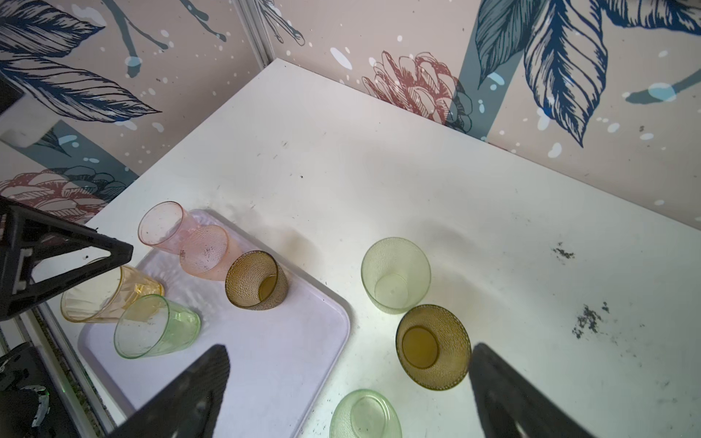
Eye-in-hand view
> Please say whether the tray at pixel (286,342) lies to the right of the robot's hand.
No.
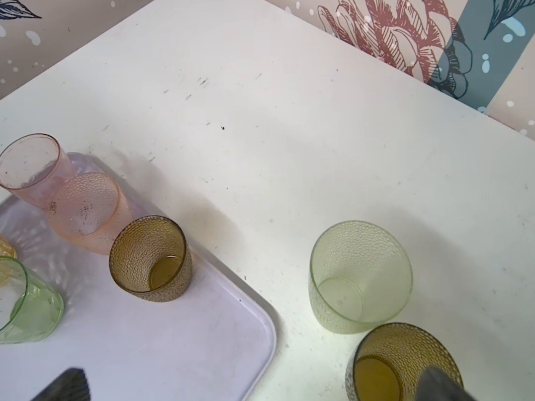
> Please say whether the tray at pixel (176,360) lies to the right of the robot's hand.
No.
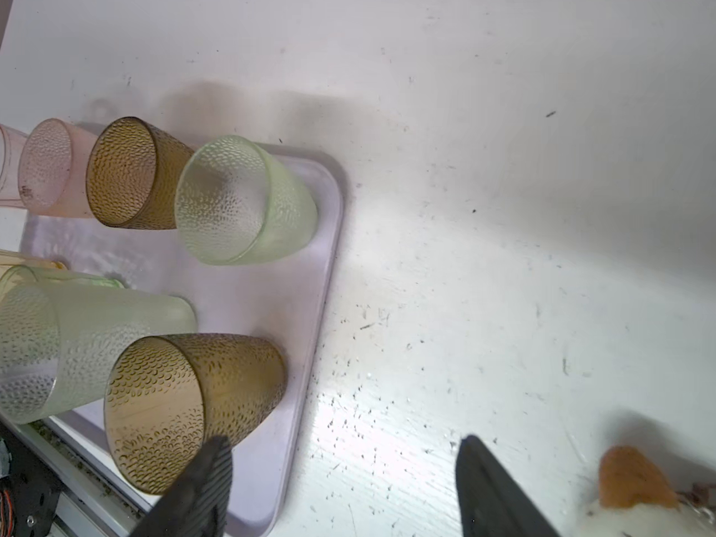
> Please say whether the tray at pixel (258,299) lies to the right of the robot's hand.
No.
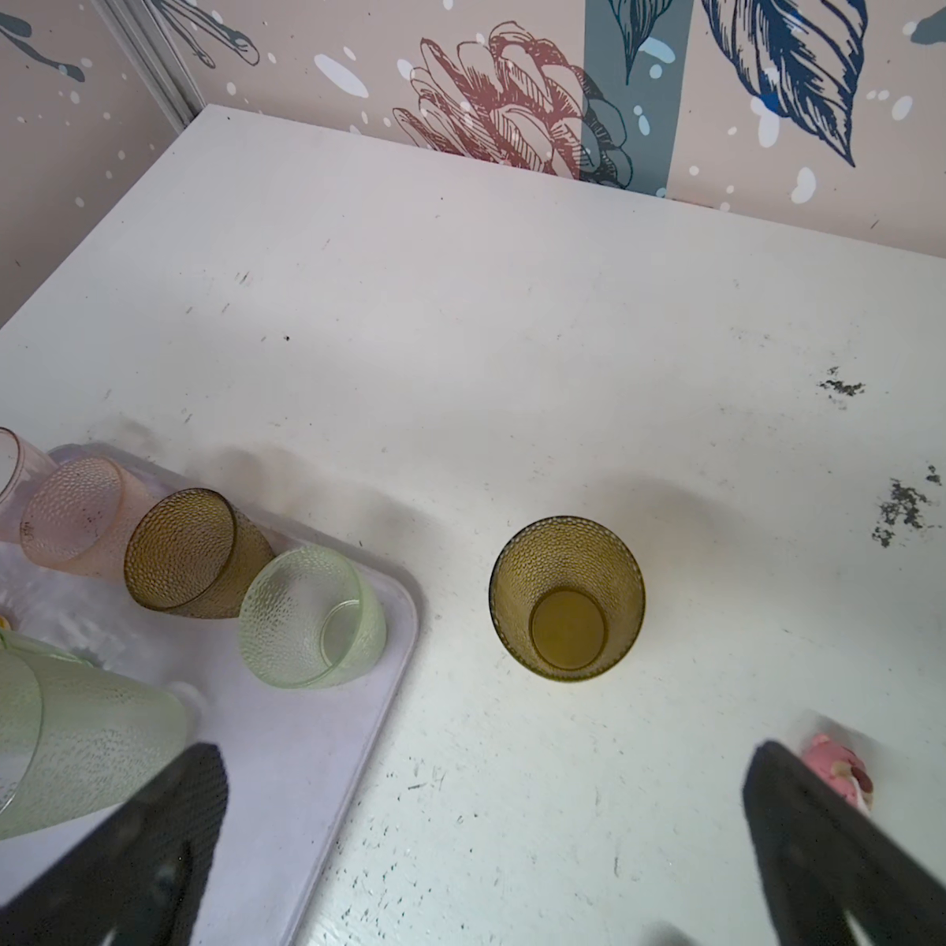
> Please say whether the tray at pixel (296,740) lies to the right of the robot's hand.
No.
